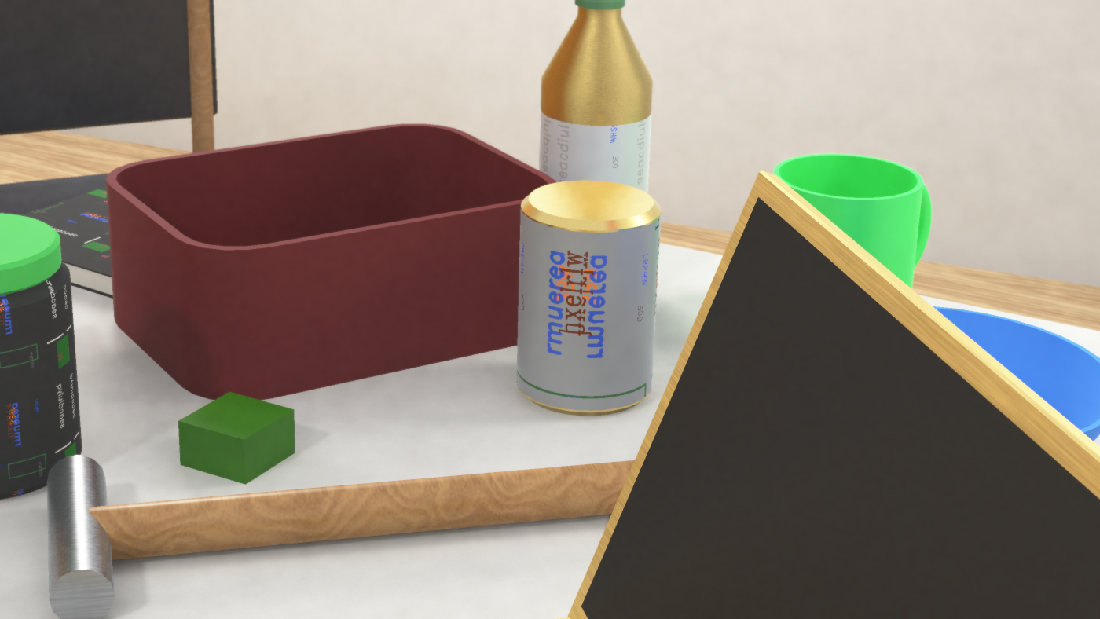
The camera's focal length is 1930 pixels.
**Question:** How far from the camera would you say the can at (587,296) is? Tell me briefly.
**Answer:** Along the camera's viewing axis, the can at (587,296) is 998 millimeters out.

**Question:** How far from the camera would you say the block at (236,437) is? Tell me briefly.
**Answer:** Along the camera's viewing axis, the block at (236,437) is 936 millimeters out.

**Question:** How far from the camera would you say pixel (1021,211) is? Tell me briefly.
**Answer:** Along the camera's viewing axis, pixel (1021,211) is 3473 millimeters out.

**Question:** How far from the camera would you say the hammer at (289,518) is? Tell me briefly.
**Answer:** Along the camera's viewing axis, the hammer at (289,518) is 874 millimeters out.

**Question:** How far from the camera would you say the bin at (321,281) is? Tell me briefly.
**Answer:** Along the camera's viewing axis, the bin at (321,281) is 1029 millimeters out.

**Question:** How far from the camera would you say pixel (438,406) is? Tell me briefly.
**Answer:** Along the camera's viewing axis, pixel (438,406) is 1034 millimeters out.

